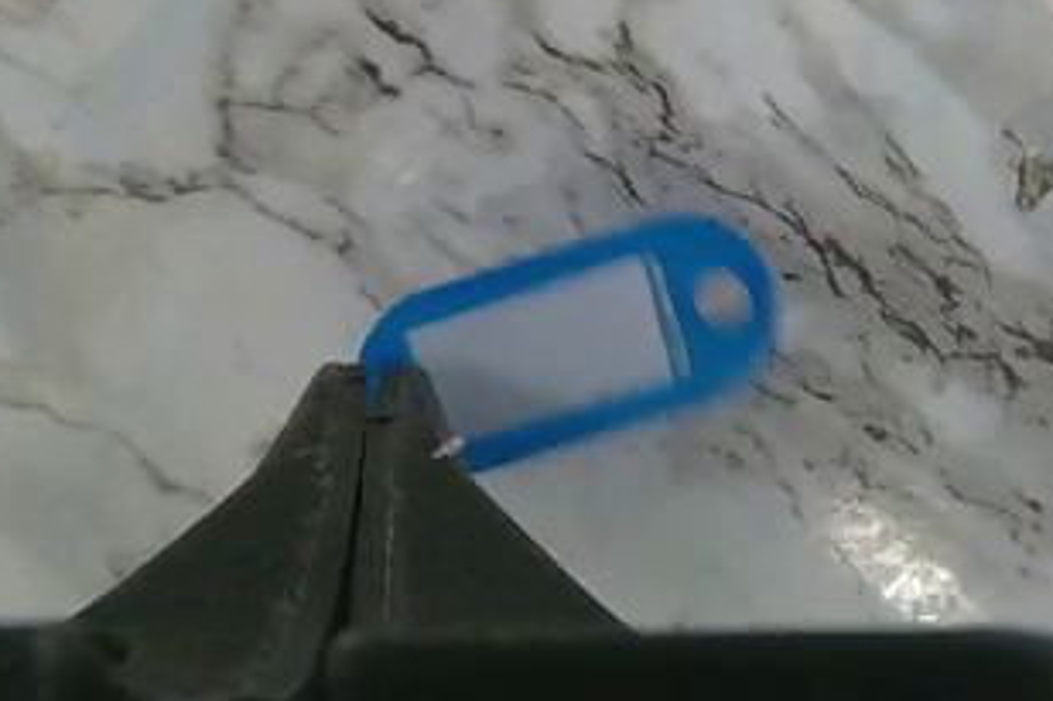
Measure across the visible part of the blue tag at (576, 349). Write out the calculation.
Actual span ≈ 2.6 cm
Edges: (546, 250), (602, 433)
Span in the image = √((602 − 546)² + (433 − 250)²) = 191 px
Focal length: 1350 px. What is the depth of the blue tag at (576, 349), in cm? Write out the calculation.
Depth = focal length × actual span ÷ span in the image = 1350 × 2.6 ÷ 191 = 18.4 cm
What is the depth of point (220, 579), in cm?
8.7
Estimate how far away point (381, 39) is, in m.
0.179
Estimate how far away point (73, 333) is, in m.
0.203
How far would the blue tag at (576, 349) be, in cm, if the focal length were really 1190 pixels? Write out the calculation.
Depth = focal length × actual span ÷ span in the image = 1190 × 2.6 ÷ 191 = 16.2 cm
